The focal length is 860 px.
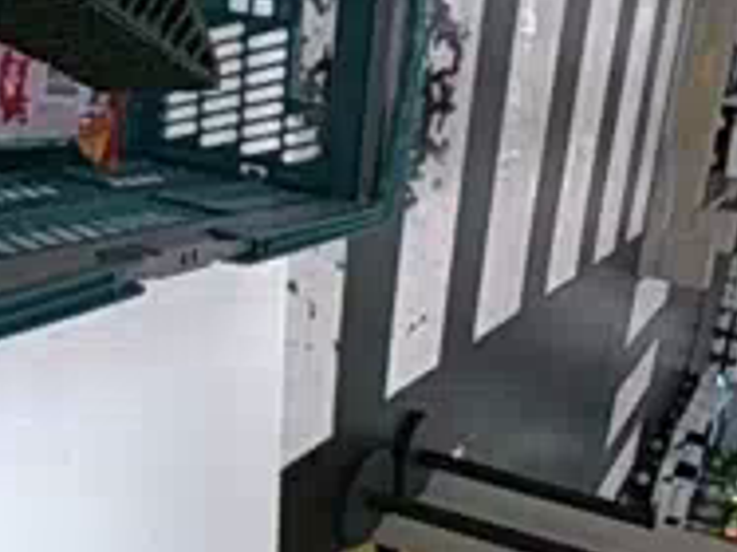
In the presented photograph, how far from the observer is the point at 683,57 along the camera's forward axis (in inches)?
247.73

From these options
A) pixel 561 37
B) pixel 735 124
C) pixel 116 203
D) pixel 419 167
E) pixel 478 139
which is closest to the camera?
pixel 116 203

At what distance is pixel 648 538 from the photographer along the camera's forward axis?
2978 millimetres

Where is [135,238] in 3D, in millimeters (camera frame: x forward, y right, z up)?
(342, -84, 13)

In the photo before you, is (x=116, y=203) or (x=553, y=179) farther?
(x=553, y=179)

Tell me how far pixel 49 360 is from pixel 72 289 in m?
0.225

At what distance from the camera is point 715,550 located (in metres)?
2.897

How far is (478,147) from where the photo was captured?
299.8cm

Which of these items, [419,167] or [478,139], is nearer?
[419,167]

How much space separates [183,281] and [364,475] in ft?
7.096

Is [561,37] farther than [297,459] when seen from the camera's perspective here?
Yes

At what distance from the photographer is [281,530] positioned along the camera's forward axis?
2.353m

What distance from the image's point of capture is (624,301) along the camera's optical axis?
20.605 feet

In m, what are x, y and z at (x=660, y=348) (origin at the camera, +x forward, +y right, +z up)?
(8.949, 3.186, -0.789)

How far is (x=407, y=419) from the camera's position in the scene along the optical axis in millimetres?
2970

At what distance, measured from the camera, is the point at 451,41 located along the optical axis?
2627 mm

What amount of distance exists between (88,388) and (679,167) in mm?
6642

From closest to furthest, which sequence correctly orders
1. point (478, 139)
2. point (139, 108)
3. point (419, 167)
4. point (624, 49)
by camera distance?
point (139, 108), point (419, 167), point (478, 139), point (624, 49)

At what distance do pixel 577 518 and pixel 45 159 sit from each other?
3.057m

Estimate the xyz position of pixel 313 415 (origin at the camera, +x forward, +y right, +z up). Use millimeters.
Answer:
(2362, -138, -380)

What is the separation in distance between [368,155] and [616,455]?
7820 mm

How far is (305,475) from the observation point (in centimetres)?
240.6

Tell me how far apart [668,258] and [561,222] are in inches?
107.18
